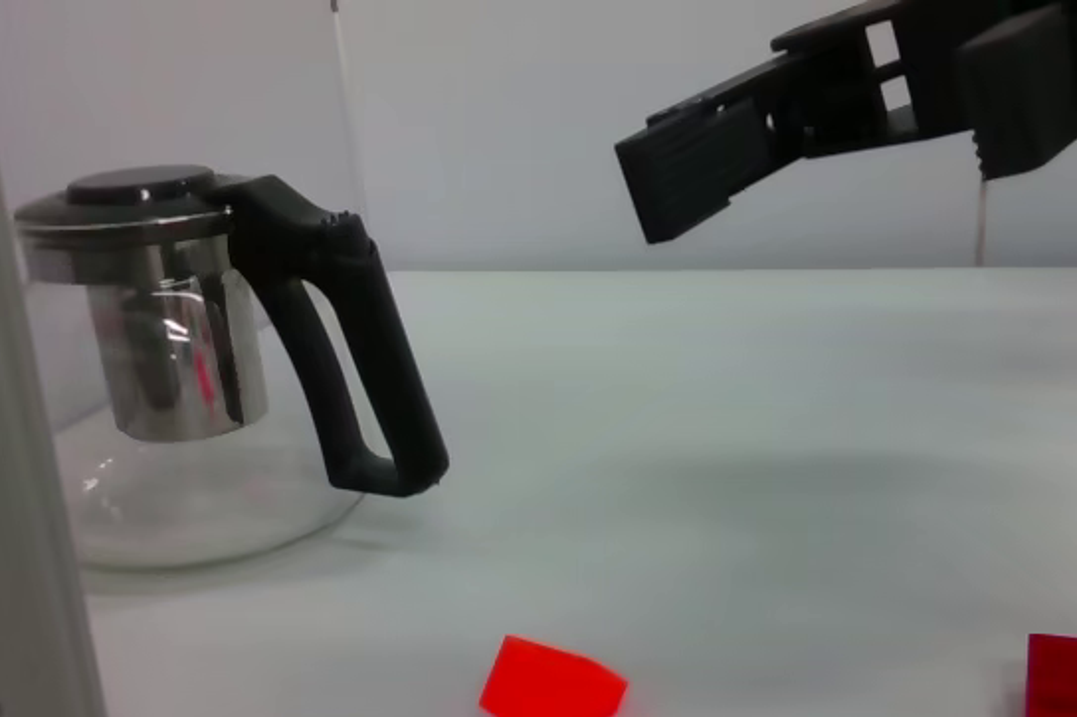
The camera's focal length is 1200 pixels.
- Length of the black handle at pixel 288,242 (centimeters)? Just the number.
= 11.0
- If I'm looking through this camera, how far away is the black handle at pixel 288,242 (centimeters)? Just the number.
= 37.1
